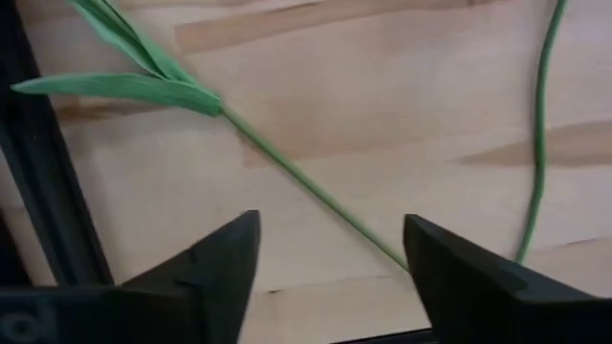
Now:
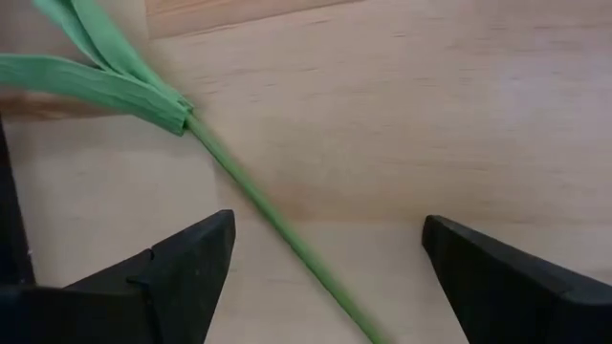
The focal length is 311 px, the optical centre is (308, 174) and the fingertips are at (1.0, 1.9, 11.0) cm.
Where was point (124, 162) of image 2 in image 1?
[167, 142]
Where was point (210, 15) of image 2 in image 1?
[224, 36]
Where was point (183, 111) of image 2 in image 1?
[219, 100]
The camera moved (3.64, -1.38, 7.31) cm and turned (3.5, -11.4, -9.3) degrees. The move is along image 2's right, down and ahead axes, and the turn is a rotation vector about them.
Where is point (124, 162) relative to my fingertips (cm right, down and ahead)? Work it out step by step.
In image 1: (167, 142)
Lens distortion: small
Corrected for the turn = (167, 142) rotated by (-3.5, 11.4, 9.3) degrees = (242, 147)
Shift in x = 242 - 124 = 118 px
Pixels from centre = 242 - 308 = -66 px
Depth = (focal length × move right - pixels from centre × move ahead) / shift = (311 × 3.64 - (-66) × 7.31) / 118 = (1132.04 - (-482.46)) / 118 = 1614.5 / 118 = 13.7 cm
Right of the camera = (x - centre x) × depth / focal length = (124 - 308) × 13.7 / 311 = -8.1 cm
Down from the camera = (y - centre y) × depth / focal length = (162 - 174) × 13.7 / 311 = -0.5 cm
From the fingertips = (right, down, depth) - fingertips = (-8.1, -0.5, 13.7) - (1.0, 1.9, 11.0) = (-9.1, -2.4, 2.7) cm
Would the fingertips close on that exact spot? no
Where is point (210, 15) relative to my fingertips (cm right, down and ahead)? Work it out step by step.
In image 1: (224, 36)
Lens distortion: small
Corrected for the turn = (224, 36) rotated by (-3.5, 11.4, 9.3) degrees = (309, 55)
Shift in x = 309 - 210 = 99 px
Pixels from centre = 309 - 308 = 1 px
Depth = (focal length × move right - pixels from centre × move ahead) / shift = (311 × 3.64 - 1 × 7.31) / 99 = (1132.04 - 7.31) / 99 = 1124.73 / 99 = 11.4 cm
Right of the camera = (x - centre x) × depth / focal length = (210 - 308) × 11.4 / 311 = -3.6 cm
Down from the camera = (y - centre y) × depth / focal length = (15 - 174) × 11.4 / 311 = -5.8 cm
From the fingertips = (right, down, depth) - fingertips = (-3.6, -5.8, 11.4) - (1.0, 1.9, 11.0) = (-4.6, -7.7, 0.4) cm
Would the fingertips close on that exact spot? no
